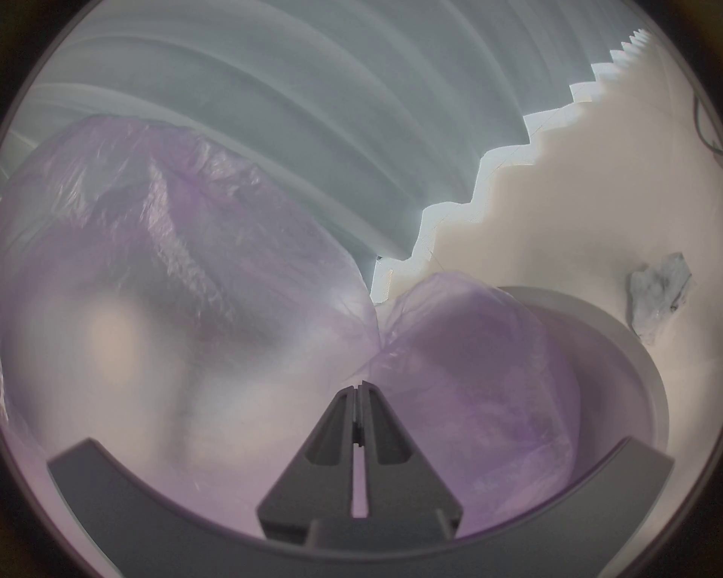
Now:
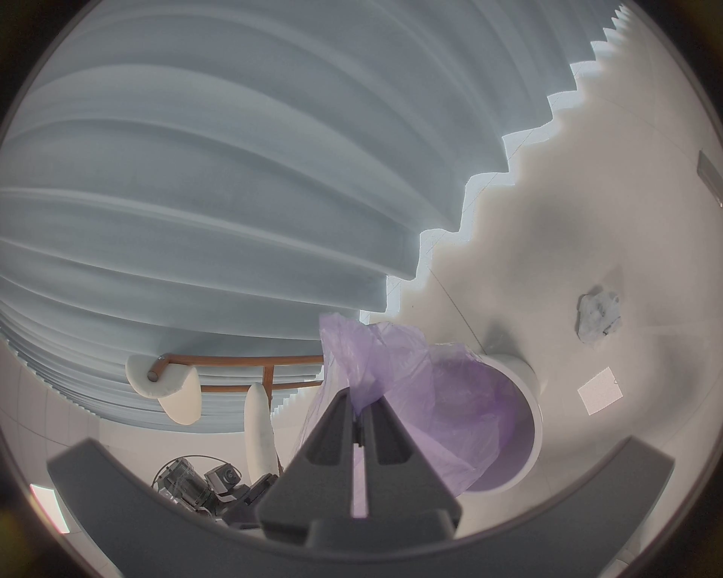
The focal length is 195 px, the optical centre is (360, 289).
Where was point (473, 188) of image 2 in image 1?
[488, 164]
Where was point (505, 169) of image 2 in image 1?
[527, 142]
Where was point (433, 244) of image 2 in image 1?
[436, 224]
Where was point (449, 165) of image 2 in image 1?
[463, 129]
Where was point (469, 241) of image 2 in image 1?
[481, 218]
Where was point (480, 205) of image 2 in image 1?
[496, 181]
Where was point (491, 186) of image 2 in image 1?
[510, 163]
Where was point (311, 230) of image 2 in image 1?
[287, 149]
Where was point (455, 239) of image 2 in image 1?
[464, 216]
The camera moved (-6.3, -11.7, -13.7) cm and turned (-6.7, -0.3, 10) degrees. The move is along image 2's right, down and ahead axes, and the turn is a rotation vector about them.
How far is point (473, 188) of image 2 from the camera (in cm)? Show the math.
Match in image 1: (488, 164)
Lens distortion: too large to triangulate
Depth ≈ 49.2 cm
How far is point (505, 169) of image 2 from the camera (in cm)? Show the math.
Match in image 1: (527, 142)
Lens distortion: too large to triangulate
Depth ≈ 37.7 cm
